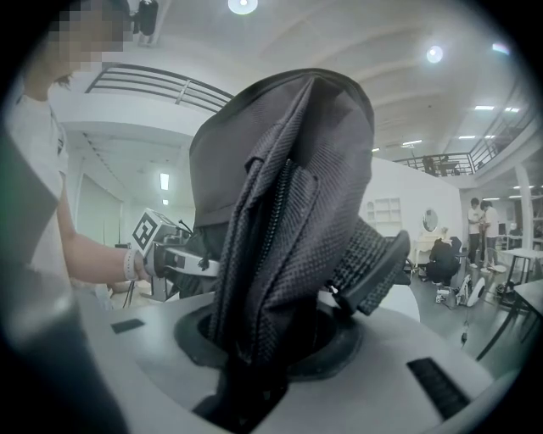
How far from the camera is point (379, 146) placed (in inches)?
219.00

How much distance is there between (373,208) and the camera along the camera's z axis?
3.088 m

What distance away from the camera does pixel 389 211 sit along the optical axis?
2.778 metres

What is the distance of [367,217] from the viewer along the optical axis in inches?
125.17

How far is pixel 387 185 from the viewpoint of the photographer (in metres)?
2.847

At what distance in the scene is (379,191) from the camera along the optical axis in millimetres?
2997
